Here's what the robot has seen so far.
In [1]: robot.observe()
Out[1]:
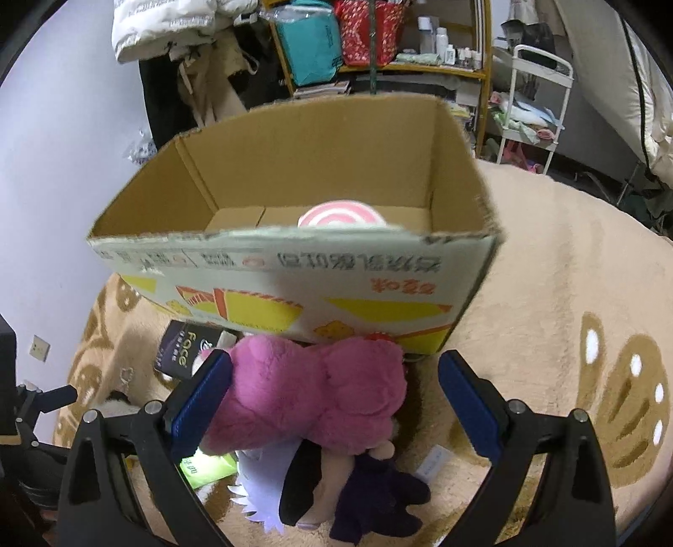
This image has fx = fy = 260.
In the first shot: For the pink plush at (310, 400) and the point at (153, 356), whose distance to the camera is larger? the point at (153, 356)
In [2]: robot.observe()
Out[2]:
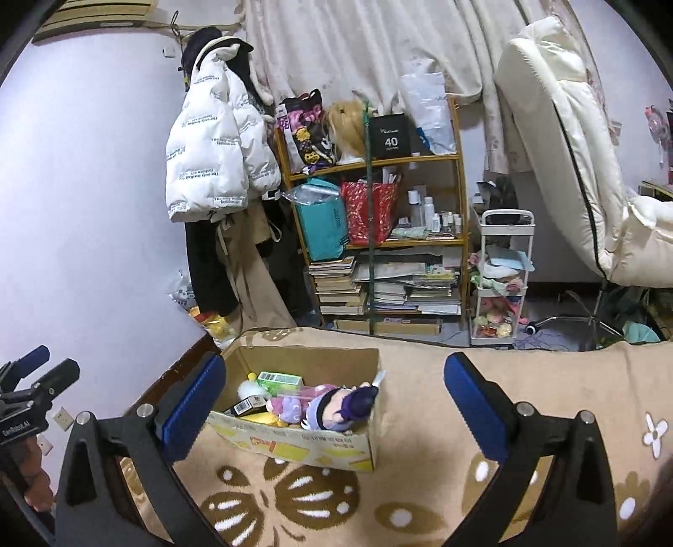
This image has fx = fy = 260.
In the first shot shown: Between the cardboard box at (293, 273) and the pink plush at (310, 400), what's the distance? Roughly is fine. ~2 in
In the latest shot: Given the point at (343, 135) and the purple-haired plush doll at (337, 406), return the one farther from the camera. the point at (343, 135)
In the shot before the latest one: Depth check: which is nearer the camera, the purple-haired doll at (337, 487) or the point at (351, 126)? the purple-haired doll at (337, 487)
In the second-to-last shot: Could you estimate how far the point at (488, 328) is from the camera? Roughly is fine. ~6 in
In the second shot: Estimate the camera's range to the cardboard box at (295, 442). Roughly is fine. ~10 in
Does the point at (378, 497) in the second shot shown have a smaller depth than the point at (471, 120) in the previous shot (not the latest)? yes
